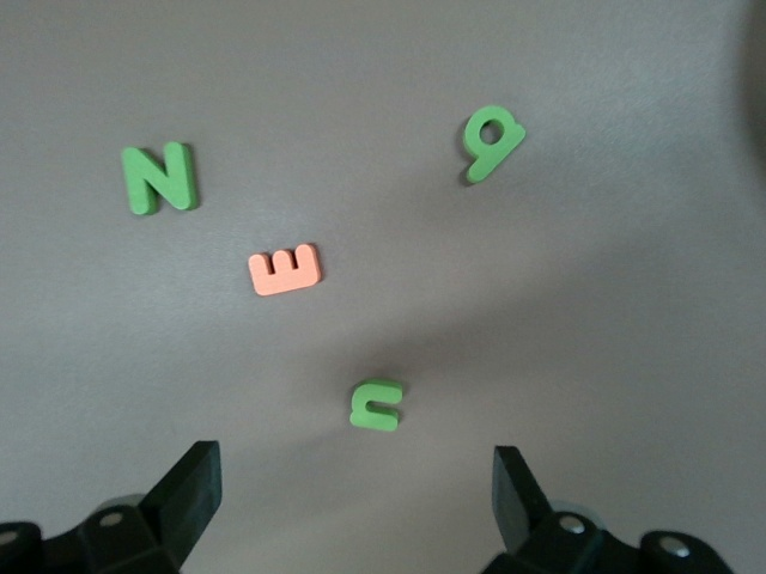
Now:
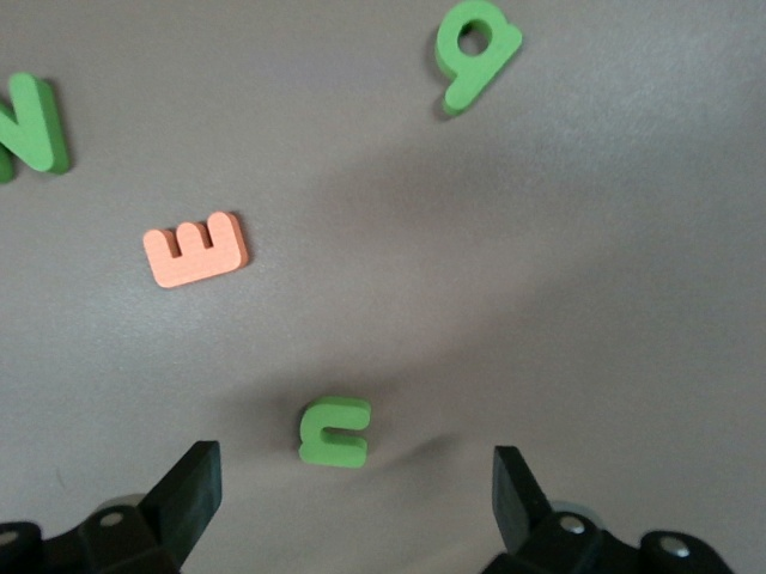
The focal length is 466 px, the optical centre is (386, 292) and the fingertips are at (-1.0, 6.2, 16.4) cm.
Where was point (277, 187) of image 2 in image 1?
[344, 227]
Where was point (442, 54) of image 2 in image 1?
[468, 141]
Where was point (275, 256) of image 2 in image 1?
[340, 276]
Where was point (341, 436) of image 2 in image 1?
[380, 408]
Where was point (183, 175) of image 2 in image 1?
[278, 215]
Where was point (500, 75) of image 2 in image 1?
[509, 157]
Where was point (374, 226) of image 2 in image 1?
[412, 258]
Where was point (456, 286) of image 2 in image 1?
[470, 303]
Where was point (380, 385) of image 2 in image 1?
[411, 372]
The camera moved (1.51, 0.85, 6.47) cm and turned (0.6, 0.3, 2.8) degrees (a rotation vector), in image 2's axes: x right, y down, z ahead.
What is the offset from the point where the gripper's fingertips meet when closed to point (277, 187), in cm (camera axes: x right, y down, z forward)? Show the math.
In image 1: (344, 227)
Lens distortion: small
Corrected for the turn = (344, 227) rotated by (-0.6, -0.3, -2.8) degrees = (339, 234)
Shift in x = 339 - 277 = 62 px
Pixels from centre = 339 - 386 = -47 px
Depth = (focal length * move right - pixels from centre * move ahead) / shift = (466 * 1.51 - (-47) * 6.47) / 62 = (703.66 - (-304.09)) / 62 = 1007.75 / 62 = 16.3 cm
Right of the camera = (x - centre x) * depth / focal length = (277 - 386) * 16.3 / 466 = -3.8 cm
Down from the camera = (y - centre y) * depth / focal length = (187 - 292) * 16.3 / 466 = -3.7 cm
From the fingertips = (right, down, depth) - fingertips = (-3.8, -3.7, 16.3) - (-1.0, 6.2, 16.4) = (-2.8, -9.9, -0.1) cm
Between the fingers? no
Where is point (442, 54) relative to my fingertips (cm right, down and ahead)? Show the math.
In image 1: (468, 141)
Lens distortion: small
Corrected for the turn = (468, 141) rotated by (-0.6, -0.3, -2.8) degrees = (458, 143)
Shift in y = 143 - 54 = 89 px
Pixels from centre = 143 - 292 = -149 px
Depth = (focal length * move down - pixels from centre * move ahead) / shift = (466 * 0.85 - (-149) * 6.47) / 89 = (396.1 - (-964.03)) / 89 = 1360.13 / 89 = 15.3 cm
Right of the camera = (x - centre x) * depth / focal length = (442 - 386) * 15.3 / 466 = 1.8 cm
Down from the camera = (y - centre y) * depth / focal length = (54 - 292) * 15.3 / 466 = -7.8 cm
From the fingertips = (right, down, depth) - fingertips = (1.8, -7.8, 15.3) - (-1.0, 6.2, 16.4) = (2.8, -14.0, -1.1) cm
Between the fingers? no
